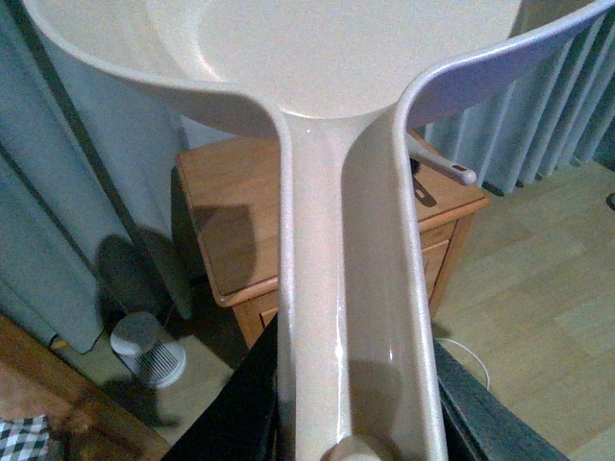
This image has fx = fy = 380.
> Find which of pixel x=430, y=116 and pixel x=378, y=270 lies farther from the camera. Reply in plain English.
Pixel x=430, y=116 is deeper.
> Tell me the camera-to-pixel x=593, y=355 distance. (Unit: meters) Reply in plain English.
The camera is 0.946 metres from pixel x=593, y=355.
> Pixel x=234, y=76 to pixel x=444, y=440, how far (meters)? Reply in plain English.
That's roughly 0.161 metres.
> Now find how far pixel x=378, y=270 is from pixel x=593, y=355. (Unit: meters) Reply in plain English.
Looks like 1.144 metres.
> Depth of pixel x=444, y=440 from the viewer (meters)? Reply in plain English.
It's 0.064 metres away.
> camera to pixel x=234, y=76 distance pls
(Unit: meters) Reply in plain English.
0.172 metres or so.
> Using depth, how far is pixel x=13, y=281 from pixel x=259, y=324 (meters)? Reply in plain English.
About 0.522 metres, straight-line.
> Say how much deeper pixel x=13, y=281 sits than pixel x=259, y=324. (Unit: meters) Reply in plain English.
Around 0.120 metres deeper.
